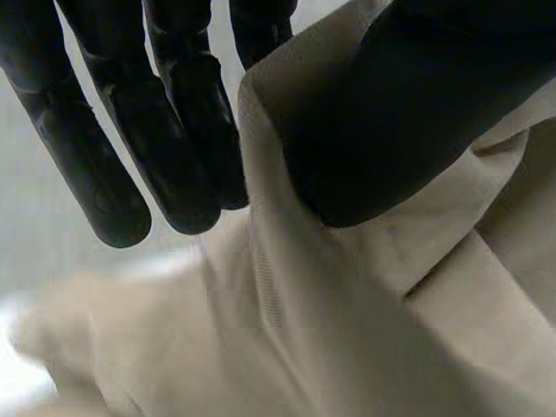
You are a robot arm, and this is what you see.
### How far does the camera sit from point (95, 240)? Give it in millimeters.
About 679 mm.

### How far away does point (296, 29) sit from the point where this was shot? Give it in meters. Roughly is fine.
About 0.70 m.

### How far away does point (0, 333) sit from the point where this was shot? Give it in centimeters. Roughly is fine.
About 57 cm.

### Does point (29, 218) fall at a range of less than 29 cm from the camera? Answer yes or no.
No.

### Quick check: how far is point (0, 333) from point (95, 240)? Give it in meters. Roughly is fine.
About 0.18 m.

